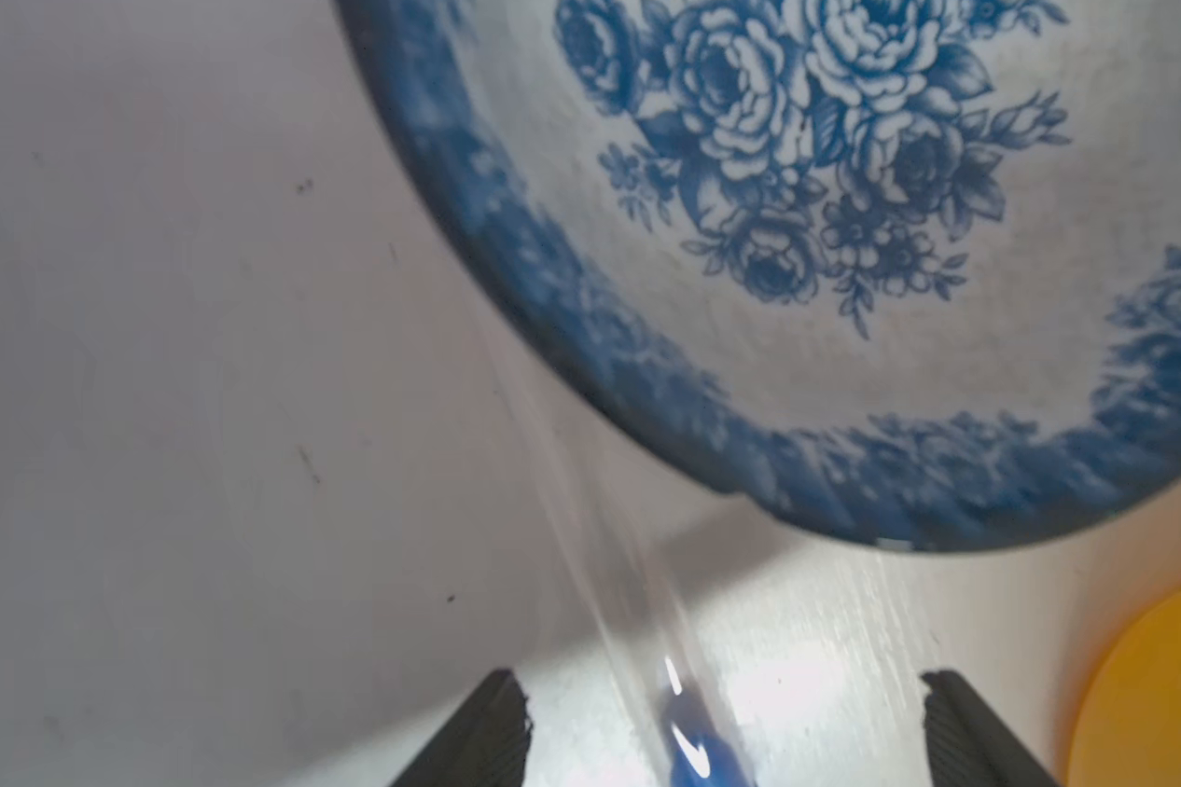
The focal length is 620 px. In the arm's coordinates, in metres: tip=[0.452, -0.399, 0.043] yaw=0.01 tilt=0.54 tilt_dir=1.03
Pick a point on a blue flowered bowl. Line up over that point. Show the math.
Blue flowered bowl: at (812, 75)
Spot straight below the gripper: (651, 621)
Error right in the image ≈ 0.025 m
Error up in the image ≈ 0.089 m
Image right, in the arm's axes = (cos(yaw), sin(yaw)) = (cos(0.01), sin(0.01)) = (1.000, 0.010)
Image up, in the arm's axes = (-sin(yaw), cos(yaw)) = (-0.010, 1.000)
Move = error right * image right + error up * image up = 0.025 * (1.000, 0.010) + 0.089 * (-0.010, 1.000) = (0.024, 0.089) m
Target = tip + move = (0.452, -0.399) + (0.024, 0.089) = (0.476, -0.310) m
Length of the move = sqrt(0.024^2 + 0.089^2) = 0.092 m
Already lined up (within 0.02 m)? 0.092 >= 0.02, so no
